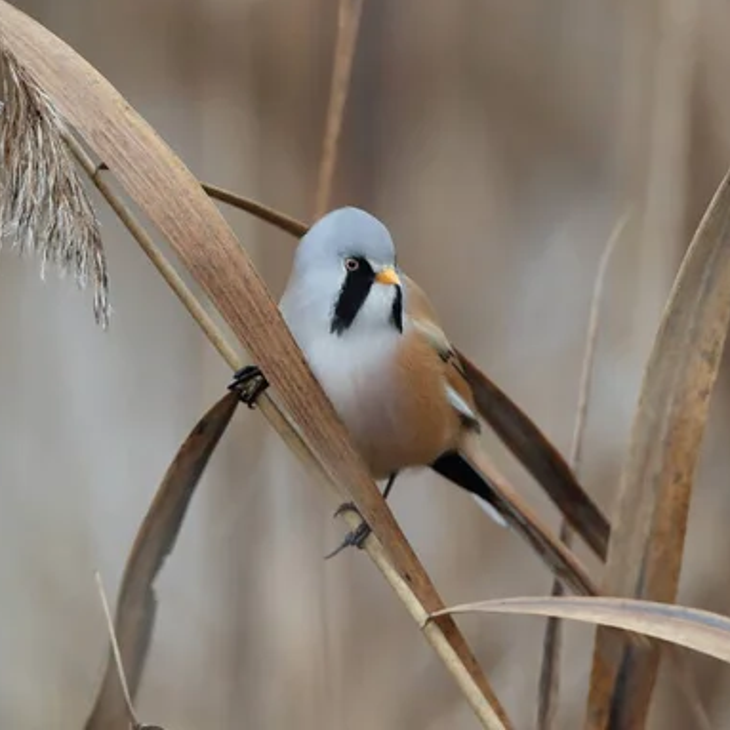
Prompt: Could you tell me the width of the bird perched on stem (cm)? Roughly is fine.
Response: 6 cm

